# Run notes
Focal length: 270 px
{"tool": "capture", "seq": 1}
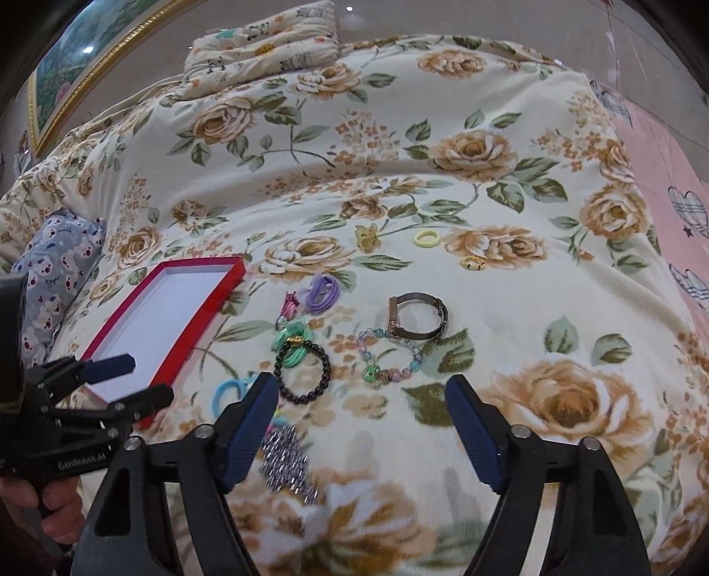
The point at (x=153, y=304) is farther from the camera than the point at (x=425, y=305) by 9.0 cm.
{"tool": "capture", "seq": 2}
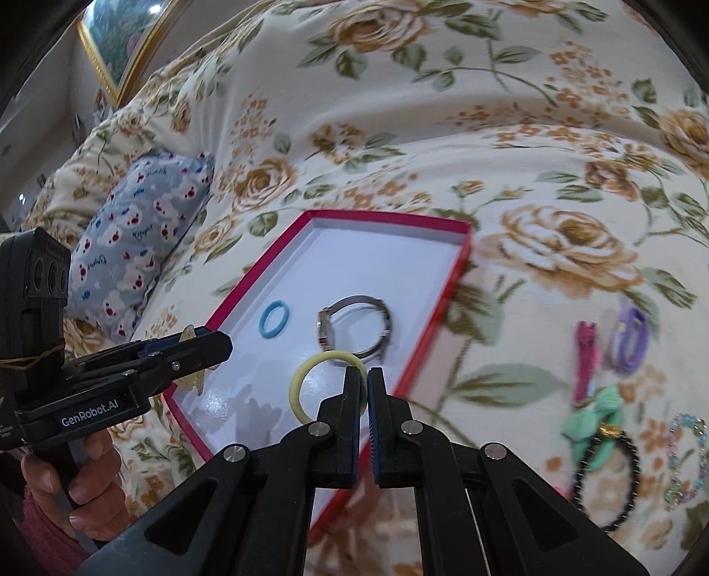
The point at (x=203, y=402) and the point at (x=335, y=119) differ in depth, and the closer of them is the point at (x=203, y=402).
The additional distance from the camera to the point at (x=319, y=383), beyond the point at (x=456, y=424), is 5.4 cm.
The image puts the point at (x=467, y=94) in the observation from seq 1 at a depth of 43.7 cm.
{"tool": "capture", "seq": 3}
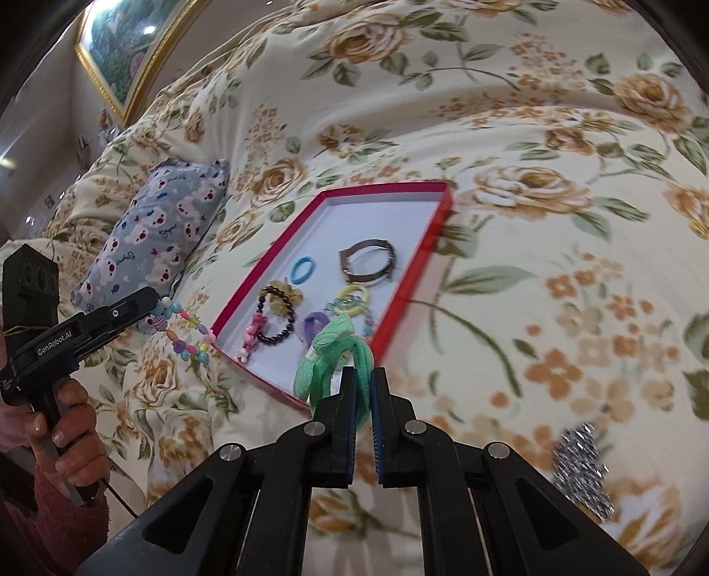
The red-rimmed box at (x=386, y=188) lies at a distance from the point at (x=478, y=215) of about 13.7 cm.
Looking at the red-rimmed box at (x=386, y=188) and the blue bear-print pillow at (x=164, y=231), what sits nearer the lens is the red-rimmed box.
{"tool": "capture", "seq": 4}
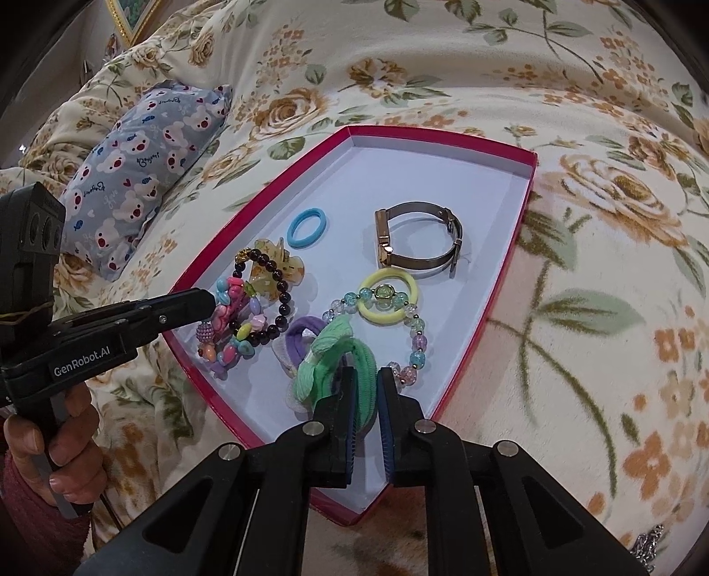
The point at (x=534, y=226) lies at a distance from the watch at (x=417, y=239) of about 9.1 cm.
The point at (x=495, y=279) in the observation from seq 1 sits 29.4 cm from the camera.
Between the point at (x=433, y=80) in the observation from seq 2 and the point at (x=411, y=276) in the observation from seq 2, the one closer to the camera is the point at (x=411, y=276) in the observation from seq 2.
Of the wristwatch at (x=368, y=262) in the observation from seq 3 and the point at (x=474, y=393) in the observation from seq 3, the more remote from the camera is the wristwatch at (x=368, y=262) in the observation from seq 3.
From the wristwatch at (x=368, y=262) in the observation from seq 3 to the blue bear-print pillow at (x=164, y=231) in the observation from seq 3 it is 61.5 cm.
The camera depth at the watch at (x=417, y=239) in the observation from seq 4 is 18.5 cm.
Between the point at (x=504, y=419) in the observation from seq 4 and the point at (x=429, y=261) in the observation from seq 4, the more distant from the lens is the point at (x=429, y=261) in the observation from seq 4.
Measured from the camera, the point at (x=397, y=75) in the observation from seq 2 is 32.2 cm away.
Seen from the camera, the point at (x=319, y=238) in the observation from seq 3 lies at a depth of 37.7 cm.
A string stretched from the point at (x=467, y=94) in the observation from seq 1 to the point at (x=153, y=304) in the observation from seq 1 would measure 75.9 cm.
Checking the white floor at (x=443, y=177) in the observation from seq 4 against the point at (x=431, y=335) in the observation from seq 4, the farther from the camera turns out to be the white floor at (x=443, y=177) in the observation from seq 4.
